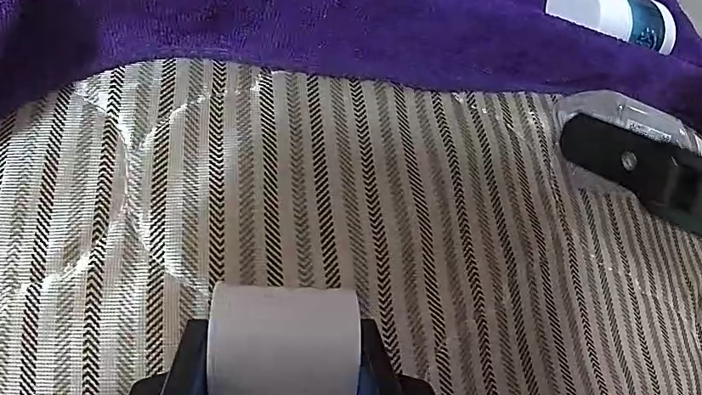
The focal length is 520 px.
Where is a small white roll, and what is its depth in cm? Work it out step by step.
Position in the image: (285, 350)
Opposite edges: (207, 347), (360, 351)
Apparent size = sqrt((360 - 207)^2 + (351 - 347)^2) = 153 px
True size ≈ 3.1 cm
Distance from the camera = focal length * true size / apparent size = 520 * 3.1 / 153 = 10.5 cm
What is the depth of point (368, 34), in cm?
15.5
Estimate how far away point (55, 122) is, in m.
0.14
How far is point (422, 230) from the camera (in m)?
0.16
